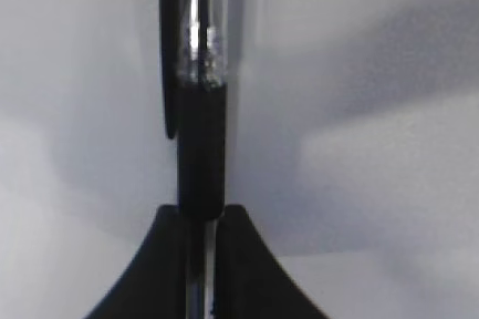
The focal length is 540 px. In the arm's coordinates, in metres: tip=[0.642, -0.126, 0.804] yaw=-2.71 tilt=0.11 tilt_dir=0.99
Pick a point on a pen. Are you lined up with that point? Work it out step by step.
Pen: at (204, 74)
Going straight down, the gripper lands at: (199, 211)
Gap right in the picture ≈ 0.000 m
Gap up in the picture ≈ 0.036 m
Picture right, in the arm's axes = (cos(yaw), sin(yaw)) = (cos(-2.71), sin(-2.71)) = (-0.908, -0.418)
Picture up, in the arm's axes = (-sin(yaw), cos(yaw)) = (0.418, -0.908)
Move = gap right × picture right + gap up × picture up = 0.000 × (-0.908, -0.418) + 0.036 × (0.418, -0.908) = (0.015, -0.033) m
Goal = tip + move = (0.642, -0.126) + (0.015, -0.033) = (0.657, -0.159) m
Distance to move = √(0.015² + (-0.033)²) = 0.036 m
Lined up (within 0.02 m)? 0.036 ≥ 0.02, so no
